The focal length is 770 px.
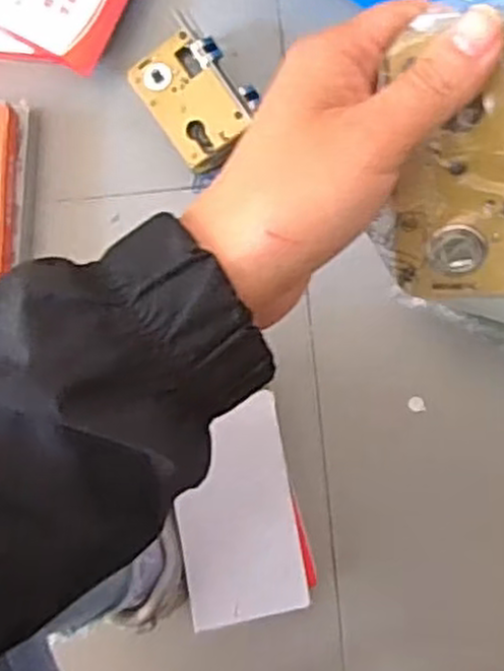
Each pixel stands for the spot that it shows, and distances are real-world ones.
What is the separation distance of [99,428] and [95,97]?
0.507 meters

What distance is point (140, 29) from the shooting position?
630 millimetres

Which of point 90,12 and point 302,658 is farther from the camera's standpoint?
point 302,658

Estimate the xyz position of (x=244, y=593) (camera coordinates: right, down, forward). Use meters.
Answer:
(-0.005, 0.195, 0.613)

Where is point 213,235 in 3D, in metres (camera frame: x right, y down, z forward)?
(-0.010, -0.028, 0.210)

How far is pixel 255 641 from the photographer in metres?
0.681

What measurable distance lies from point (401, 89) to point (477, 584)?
0.574 m

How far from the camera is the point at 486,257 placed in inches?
10.13

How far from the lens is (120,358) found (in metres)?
0.199

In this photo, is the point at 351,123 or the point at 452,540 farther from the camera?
the point at 452,540

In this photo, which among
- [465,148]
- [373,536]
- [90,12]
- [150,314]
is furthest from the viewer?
[373,536]

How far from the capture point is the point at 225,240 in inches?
8.22

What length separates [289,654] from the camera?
679 mm

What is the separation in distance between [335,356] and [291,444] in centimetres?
8.4

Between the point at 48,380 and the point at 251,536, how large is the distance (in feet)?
1.462

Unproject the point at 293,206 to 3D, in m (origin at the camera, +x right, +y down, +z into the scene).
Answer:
(0.011, -0.035, 0.207)

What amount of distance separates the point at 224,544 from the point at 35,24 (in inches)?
16.74

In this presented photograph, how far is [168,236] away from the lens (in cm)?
20.9

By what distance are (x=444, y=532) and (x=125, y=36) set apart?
501 millimetres

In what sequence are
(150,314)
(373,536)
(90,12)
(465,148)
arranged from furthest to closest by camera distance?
(373,536) → (90,12) → (465,148) → (150,314)

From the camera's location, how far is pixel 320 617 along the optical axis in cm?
66.3

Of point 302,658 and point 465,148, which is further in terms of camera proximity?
point 302,658

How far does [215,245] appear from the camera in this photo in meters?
0.208
